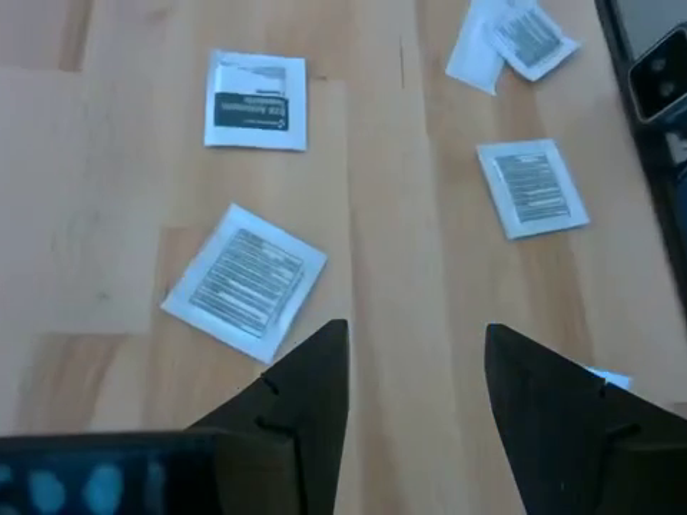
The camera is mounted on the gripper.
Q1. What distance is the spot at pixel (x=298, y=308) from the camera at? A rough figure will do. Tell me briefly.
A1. Roughly 21 cm.

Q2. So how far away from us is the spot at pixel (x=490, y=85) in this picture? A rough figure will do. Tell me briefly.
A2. Roughly 28 cm from the viewpoint.

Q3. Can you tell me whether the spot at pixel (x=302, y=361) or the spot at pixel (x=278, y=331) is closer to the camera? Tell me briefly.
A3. Going with the spot at pixel (x=302, y=361).

